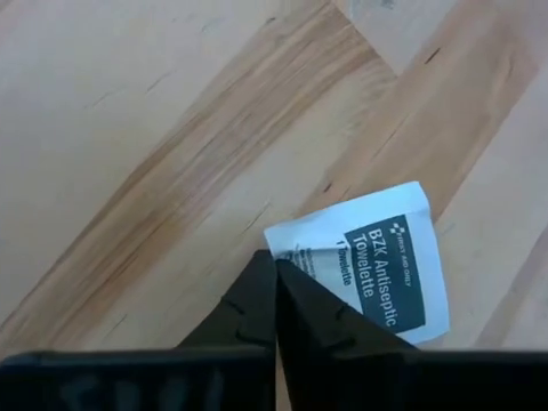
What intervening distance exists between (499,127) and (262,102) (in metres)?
0.090

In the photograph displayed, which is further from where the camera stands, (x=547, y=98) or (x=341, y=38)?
(x=547, y=98)

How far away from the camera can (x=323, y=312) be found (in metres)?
0.073

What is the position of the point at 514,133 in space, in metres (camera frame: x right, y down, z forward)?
(0.087, -0.026, 0.141)

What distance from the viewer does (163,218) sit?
0.322 feet

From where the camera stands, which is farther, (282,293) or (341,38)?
(341,38)

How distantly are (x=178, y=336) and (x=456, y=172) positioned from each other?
0.347ft

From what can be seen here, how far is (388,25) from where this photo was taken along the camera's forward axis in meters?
0.120

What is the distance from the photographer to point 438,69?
0.128 meters

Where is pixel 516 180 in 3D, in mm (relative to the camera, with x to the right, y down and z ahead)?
(88, -9, 143)

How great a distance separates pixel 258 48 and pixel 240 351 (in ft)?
0.297

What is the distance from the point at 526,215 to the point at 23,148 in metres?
0.167

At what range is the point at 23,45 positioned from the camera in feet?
0.275

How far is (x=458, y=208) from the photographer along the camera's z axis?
13.4cm

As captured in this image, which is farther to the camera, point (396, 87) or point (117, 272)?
point (396, 87)

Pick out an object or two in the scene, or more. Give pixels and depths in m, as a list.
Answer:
- square white antiseptic towelette packet (365,265): 0.112 m

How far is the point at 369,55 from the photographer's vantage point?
4.65 inches

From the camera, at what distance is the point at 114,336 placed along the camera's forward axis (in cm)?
9.5
